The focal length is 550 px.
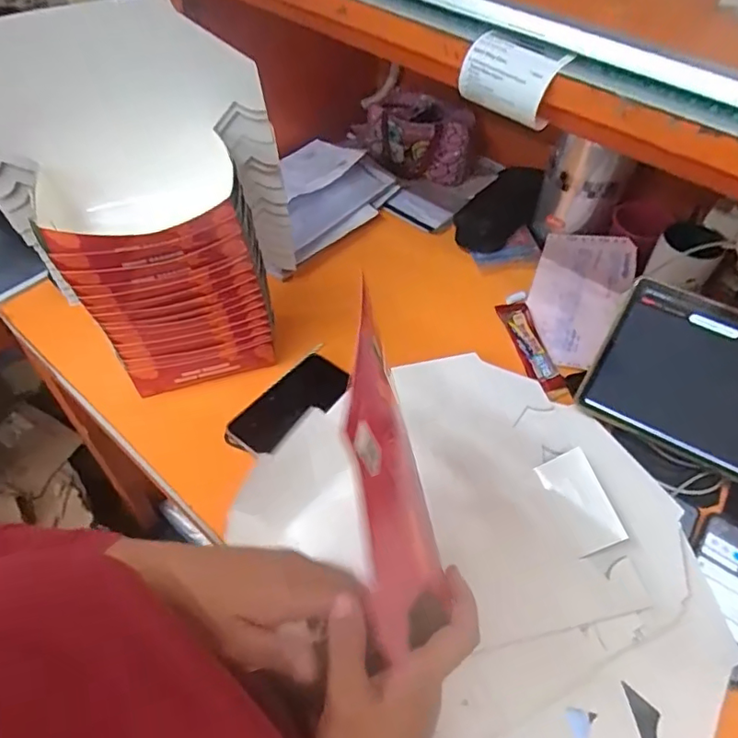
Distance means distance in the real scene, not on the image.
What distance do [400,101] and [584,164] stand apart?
1.306ft

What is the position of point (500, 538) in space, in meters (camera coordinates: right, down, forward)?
(0.139, 0.180, 0.587)

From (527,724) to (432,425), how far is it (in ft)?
0.99

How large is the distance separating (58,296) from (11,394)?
74.6cm

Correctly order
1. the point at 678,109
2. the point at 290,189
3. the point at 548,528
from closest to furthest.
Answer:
the point at 678,109 → the point at 548,528 → the point at 290,189

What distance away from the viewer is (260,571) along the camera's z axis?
0.35 m

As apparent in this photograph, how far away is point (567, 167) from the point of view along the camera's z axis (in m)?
0.82

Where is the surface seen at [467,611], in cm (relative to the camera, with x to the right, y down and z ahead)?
(6.0, 14.8, 33.8)

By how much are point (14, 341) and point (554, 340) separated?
2.646 ft

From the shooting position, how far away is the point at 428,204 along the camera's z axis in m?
0.99

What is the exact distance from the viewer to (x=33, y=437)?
1.30 m

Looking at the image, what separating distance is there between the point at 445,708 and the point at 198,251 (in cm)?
48.0

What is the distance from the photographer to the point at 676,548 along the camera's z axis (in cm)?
58.0

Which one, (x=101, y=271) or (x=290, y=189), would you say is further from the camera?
(x=290, y=189)

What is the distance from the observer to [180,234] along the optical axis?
0.51 m

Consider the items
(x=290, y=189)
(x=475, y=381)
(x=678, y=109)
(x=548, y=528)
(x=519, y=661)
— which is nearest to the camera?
(x=678, y=109)

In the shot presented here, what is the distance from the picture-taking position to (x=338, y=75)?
3.137 feet

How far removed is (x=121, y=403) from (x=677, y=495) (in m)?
0.93

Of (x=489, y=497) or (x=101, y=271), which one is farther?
(x=489, y=497)

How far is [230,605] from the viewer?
0.33 m

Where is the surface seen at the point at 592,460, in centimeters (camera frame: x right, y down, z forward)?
(26.0, 10.7, 64.3)

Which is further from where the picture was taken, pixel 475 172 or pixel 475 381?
pixel 475 172

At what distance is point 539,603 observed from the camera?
0.54m
